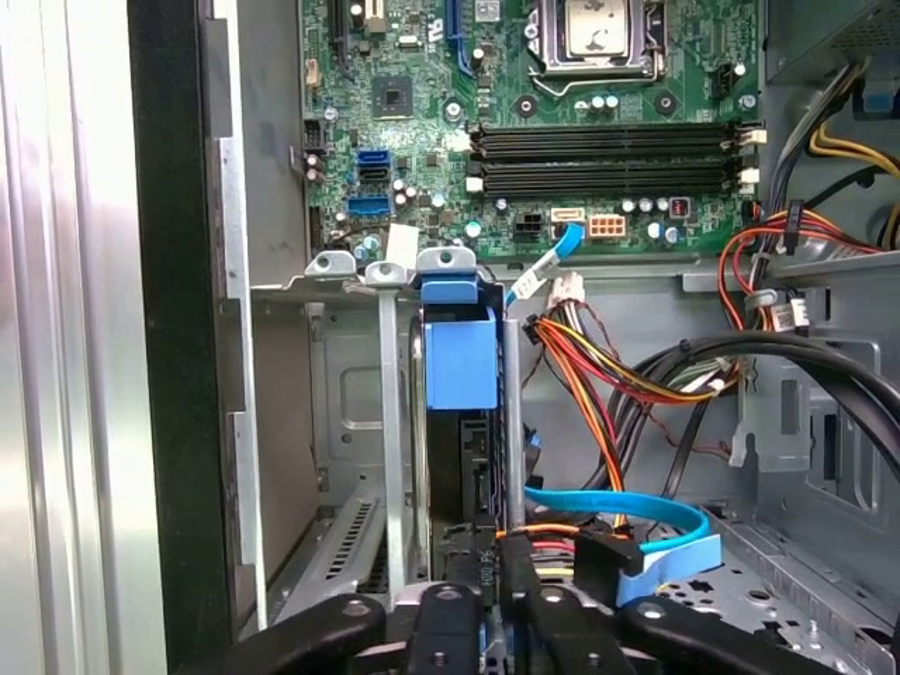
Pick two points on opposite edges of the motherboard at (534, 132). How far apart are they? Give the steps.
True size ≈ 24.1 cm
Edge pixels: (304, 132), (764, 132)
Size in the image = 764 - 304 = 460 px
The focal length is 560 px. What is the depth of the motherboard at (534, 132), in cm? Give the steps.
Distance = focal length × true size / size in the image = 560 × 24.1 / 460 = 29.3 cm
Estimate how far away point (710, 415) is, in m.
0.323
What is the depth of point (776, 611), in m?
0.222
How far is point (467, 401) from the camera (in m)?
0.170
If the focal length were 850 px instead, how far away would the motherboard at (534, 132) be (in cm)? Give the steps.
Distance = focal length × true size / size in the image = 850 × 24.1 / 460 = 44.5 cm
